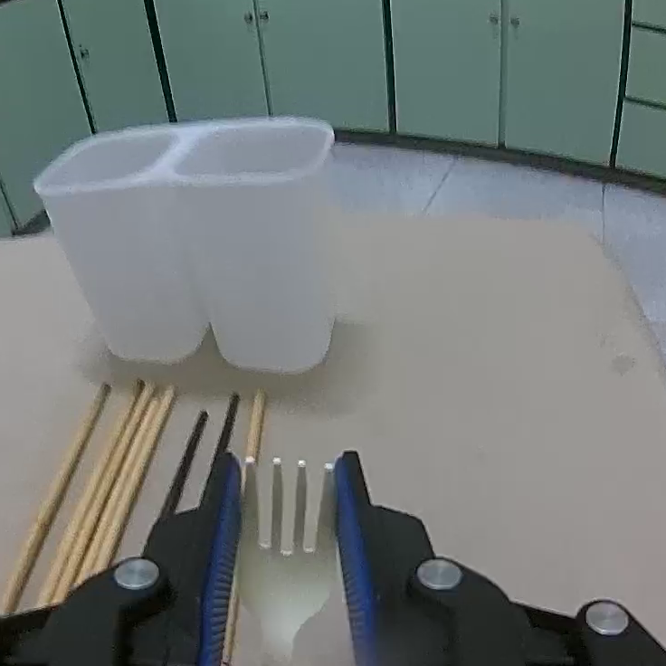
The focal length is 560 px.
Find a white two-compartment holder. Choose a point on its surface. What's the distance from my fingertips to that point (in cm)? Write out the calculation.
Where the fingertips would meet: at (291, 488), depth ≈ 12.9 cm
White two-compartment holder: at (199, 251), depth ≈ 26.5 cm
Ahead = object depth - fingertip depth = 26.5 - 12.9 = 13.6 cm
Right of the fingertips ≈ -4.4 cm
Down from the fingertips ≈ -7.7 cm
Total distance = sqrt(ahead^2 + right^2 + down^2) = sqrt(13.6^2 + (-4.4)^2 + (-7.7)^2) = 16.2 cm
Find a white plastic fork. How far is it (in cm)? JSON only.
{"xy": [286, 593], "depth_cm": 11.0}
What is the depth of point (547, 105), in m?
1.415
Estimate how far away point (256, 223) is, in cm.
24.3
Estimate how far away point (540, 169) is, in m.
1.566
